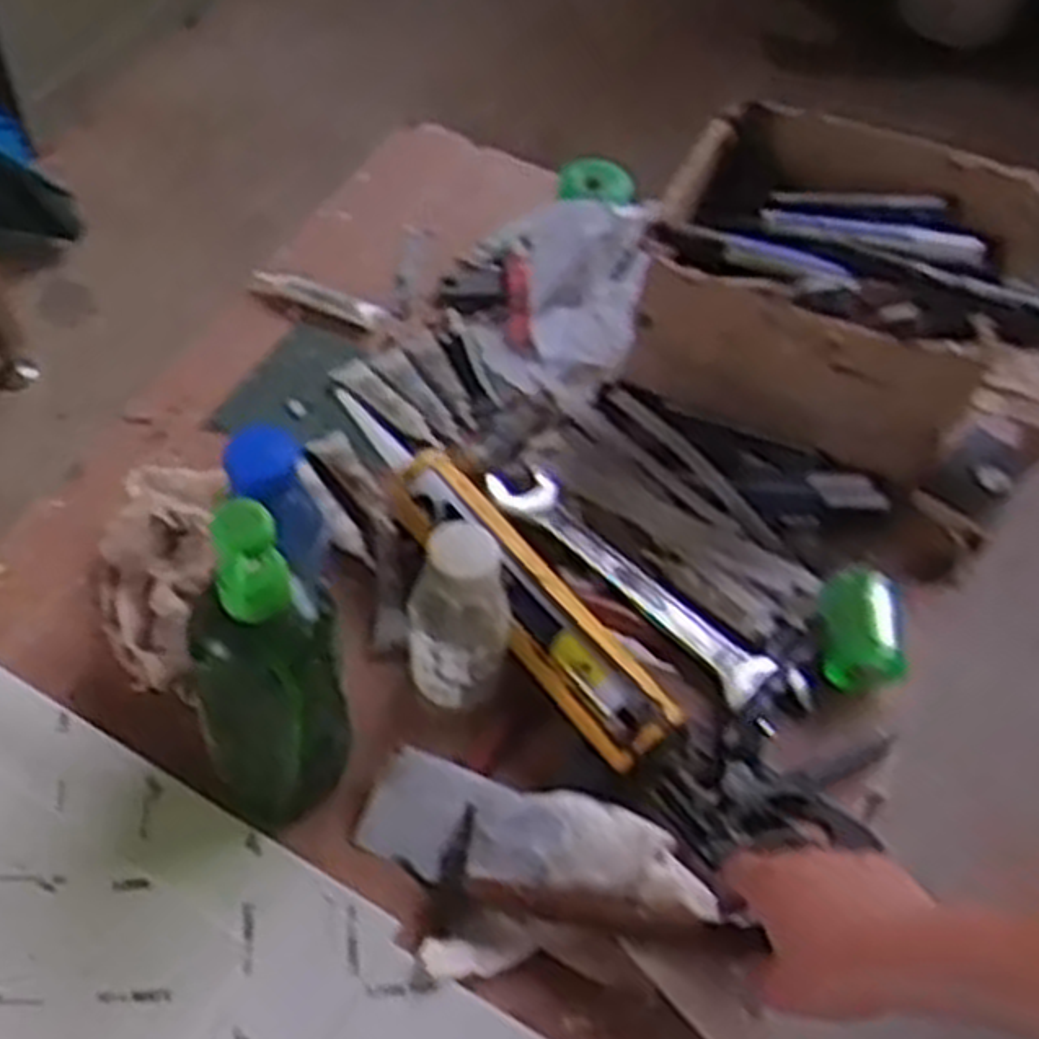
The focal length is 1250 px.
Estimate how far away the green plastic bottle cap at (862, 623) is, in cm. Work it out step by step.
Opposite edges: (861, 566), (861, 695)
Real span ≈ 8.5 cm
Span in the image = 695 - 566 = 129 px
Depth = focal length * real span / span in the image = 1250 * 8.5 / 129 = 82.4 cm
